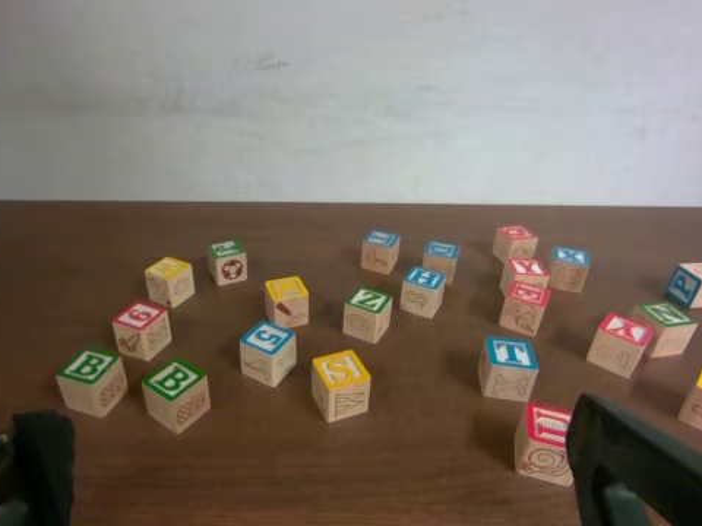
Q1. camera to point (x=8, y=70) distance pls
In inches, please. Number only.
A1. 20.0

Q2. Is point (x=438, y=395) further away from the camera than point (x=654, y=265)?
A2. no

Q3. As seen in the photo, which lies farther from the camera: point (x=569, y=89) or point (x=413, y=447)?
A3. point (x=569, y=89)

Q4. Need depth of point (x=179, y=158) from the camera. In inches, please. Number only.
A4. 22.7

Q5. Work out how far point (x=667, y=122) is from the camera's viewpoint. In inches, please. Number only.
A5. 23.9

Q6. How far is point (x=569, y=89) located from point (x=667, y=122)? In inches, please. Number only.
A6. 5.3

